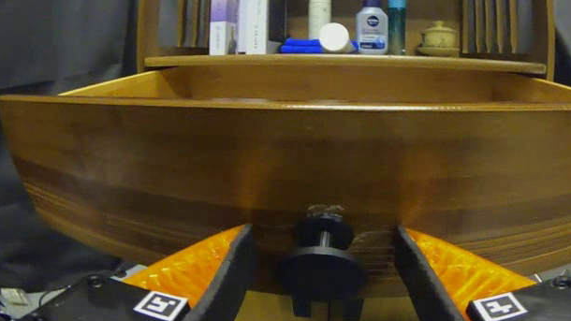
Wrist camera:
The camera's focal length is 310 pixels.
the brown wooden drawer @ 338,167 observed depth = 5.5 in
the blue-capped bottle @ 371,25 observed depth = 19.4 in
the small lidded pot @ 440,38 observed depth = 19.0 in
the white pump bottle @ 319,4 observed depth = 19.8 in
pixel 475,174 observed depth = 5.2 in
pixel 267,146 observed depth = 5.6 in
